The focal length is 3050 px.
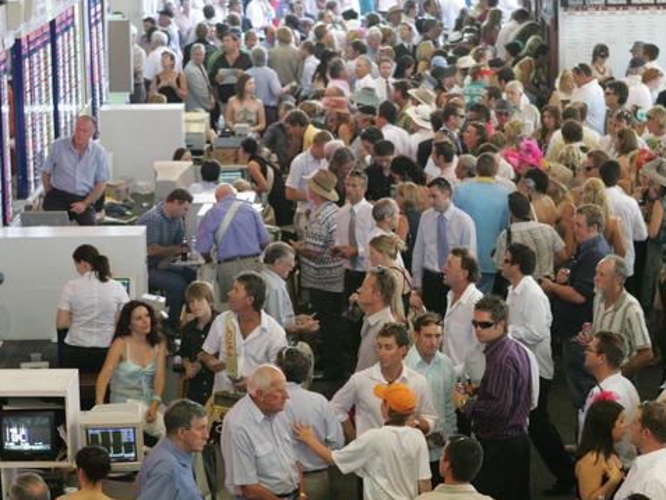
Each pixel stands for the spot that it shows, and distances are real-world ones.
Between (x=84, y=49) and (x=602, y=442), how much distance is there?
1833 cm

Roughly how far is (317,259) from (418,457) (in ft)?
22.7

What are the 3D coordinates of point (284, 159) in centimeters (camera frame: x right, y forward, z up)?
(-40, 2476, 73)

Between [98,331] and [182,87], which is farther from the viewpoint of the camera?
[182,87]

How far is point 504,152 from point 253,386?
979cm

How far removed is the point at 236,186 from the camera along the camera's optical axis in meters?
20.9

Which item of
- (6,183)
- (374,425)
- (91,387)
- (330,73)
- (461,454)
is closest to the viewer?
(461,454)

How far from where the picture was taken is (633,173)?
69.4 ft

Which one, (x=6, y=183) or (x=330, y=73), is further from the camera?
(x=330, y=73)

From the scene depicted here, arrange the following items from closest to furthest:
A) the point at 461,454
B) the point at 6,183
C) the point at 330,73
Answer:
1. the point at 461,454
2. the point at 6,183
3. the point at 330,73

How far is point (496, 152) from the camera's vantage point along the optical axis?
19.8 m

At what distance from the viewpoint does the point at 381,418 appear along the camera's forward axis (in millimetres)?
12907

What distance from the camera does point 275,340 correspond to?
580 inches

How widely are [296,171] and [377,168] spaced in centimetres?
92

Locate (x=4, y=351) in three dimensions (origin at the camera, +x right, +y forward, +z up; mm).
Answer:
(-1961, 18194, -605)

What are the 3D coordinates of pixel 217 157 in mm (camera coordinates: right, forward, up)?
(-952, 25034, 763)

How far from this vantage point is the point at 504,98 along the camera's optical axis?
25.7m

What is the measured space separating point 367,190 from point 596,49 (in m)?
8.11

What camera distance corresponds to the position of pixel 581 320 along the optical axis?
1720 centimetres

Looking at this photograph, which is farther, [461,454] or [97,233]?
[97,233]

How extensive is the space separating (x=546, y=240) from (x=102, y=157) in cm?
594

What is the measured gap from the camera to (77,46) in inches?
1154

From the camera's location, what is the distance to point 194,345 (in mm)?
15902
